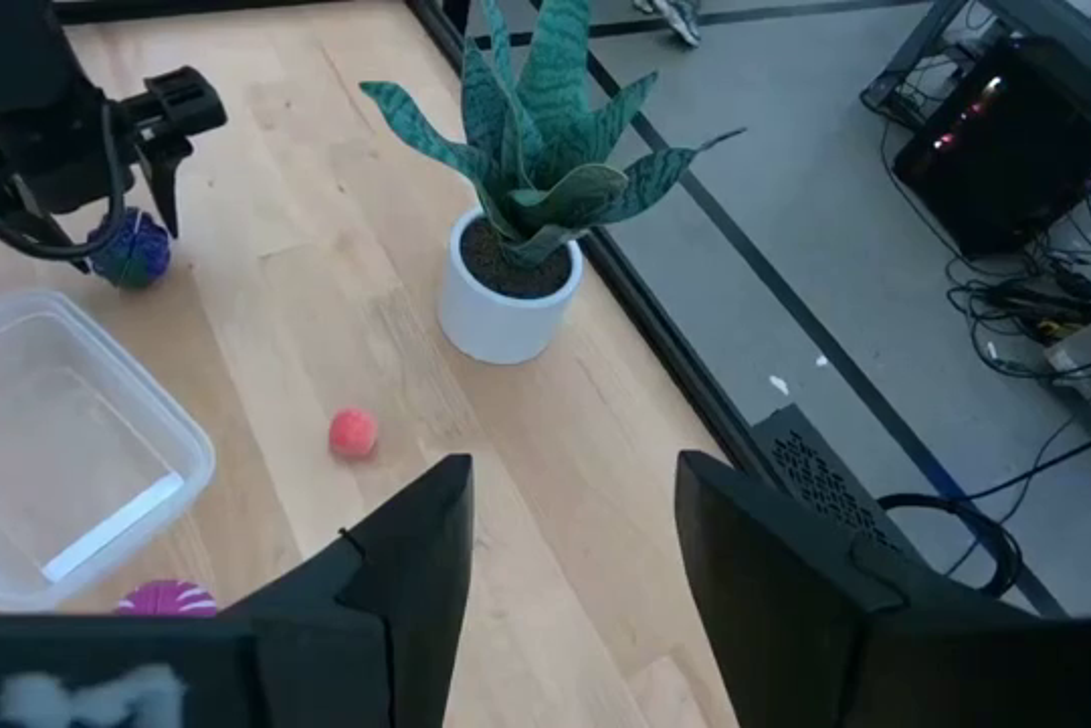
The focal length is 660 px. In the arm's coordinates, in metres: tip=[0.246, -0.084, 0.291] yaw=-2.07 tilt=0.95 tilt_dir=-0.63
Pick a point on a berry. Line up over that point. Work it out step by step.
Berry: at (132, 247)
Where the gripper would land: (428, 698)
Error right in the image ≈ -0.213 m
Error up in the image ≈ 0.252 m
Image right, in the arm's axes = (cos(yaw), sin(yaw)) = (cos(-2.07), sin(-2.07)) = (-0.479, -0.878)
Image up, in the arm's axes = (-sin(yaw), cos(yaw)) = (0.878, -0.479)
Move = error right × image right + error up × image up = -0.213 × (-0.479, -0.878) + 0.252 × (0.878, -0.479) = (0.323, 0.066) m
Goal = tip + move = (0.246, -0.084) + (0.323, 0.066) = (0.569, -0.018) m
Distance to move = √(0.323² + 0.066²) = 0.330 m
Lined up before moving (within 0.02 m)? 0.330 ≥ 0.02, so no
